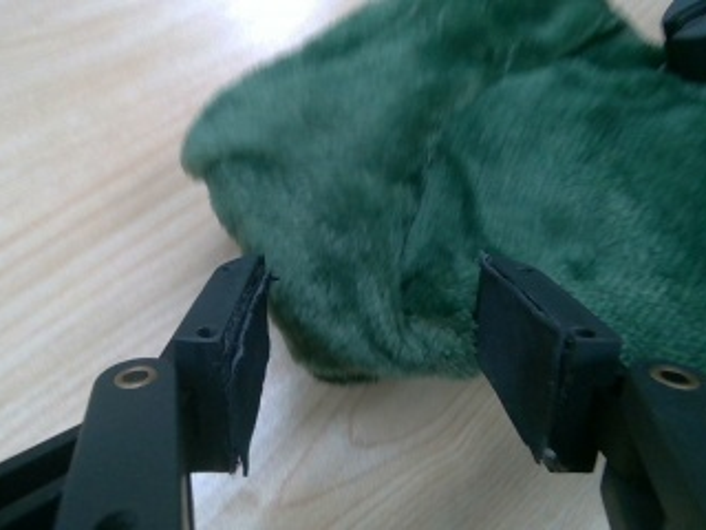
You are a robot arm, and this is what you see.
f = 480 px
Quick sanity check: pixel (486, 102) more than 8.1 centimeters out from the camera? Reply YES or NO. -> YES.
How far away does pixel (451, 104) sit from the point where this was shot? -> Pixel (451, 104) sits 13.9 centimeters from the camera.
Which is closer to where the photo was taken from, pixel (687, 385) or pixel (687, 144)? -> Of pixel (687, 385) and pixel (687, 144), the shallower in depth is pixel (687, 385).
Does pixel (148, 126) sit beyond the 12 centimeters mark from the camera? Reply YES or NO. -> YES.
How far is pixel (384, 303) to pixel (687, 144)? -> The vector from pixel (384, 303) to pixel (687, 144) has a length of 8.6 centimeters.
